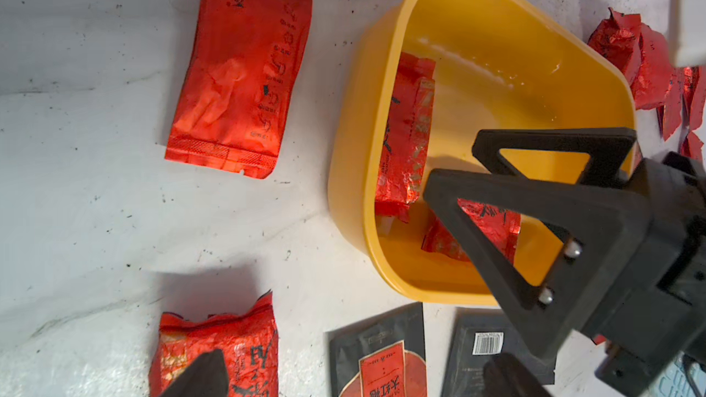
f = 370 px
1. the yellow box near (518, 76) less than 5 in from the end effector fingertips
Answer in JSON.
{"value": false}
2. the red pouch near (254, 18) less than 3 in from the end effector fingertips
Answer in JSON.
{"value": false}
